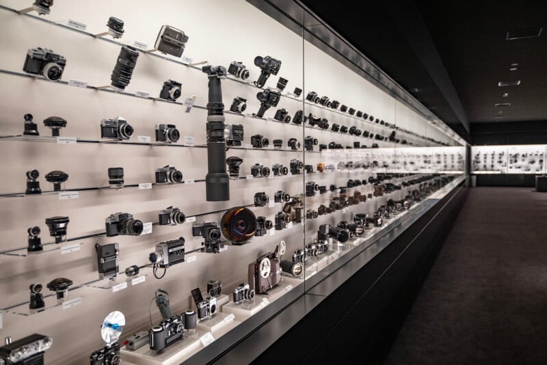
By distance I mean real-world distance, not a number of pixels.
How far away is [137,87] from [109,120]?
0.37 metres

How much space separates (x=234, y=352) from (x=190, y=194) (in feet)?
3.80

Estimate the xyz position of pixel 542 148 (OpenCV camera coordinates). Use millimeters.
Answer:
(14210, -1787, 21078)

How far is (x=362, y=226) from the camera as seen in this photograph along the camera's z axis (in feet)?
15.5

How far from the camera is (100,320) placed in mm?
2084

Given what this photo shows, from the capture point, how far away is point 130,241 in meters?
2.24

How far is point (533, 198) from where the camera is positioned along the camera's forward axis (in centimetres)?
1605

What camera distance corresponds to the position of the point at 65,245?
1.86 m

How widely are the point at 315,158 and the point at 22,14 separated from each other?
10.1 feet

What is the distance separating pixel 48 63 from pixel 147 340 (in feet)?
4.67

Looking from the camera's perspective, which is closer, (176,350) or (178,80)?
(176,350)

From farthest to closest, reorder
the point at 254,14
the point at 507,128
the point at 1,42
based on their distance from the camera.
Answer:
1. the point at 507,128
2. the point at 254,14
3. the point at 1,42

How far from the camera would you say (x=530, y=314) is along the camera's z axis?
14.9ft

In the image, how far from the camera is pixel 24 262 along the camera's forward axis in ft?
5.70

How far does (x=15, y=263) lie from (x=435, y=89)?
6.69 m

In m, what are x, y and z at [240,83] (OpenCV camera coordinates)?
(-0.26, -0.78, 3.11)

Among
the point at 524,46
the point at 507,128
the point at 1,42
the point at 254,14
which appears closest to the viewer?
the point at 1,42

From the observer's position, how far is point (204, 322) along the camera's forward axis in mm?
2367

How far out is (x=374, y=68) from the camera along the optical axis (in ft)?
15.4

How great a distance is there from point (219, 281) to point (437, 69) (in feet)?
18.7

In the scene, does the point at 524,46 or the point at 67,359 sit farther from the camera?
the point at 524,46

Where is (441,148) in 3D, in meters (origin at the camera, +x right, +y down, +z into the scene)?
(5.41, -1.09, 12.86)

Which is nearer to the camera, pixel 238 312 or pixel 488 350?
pixel 238 312
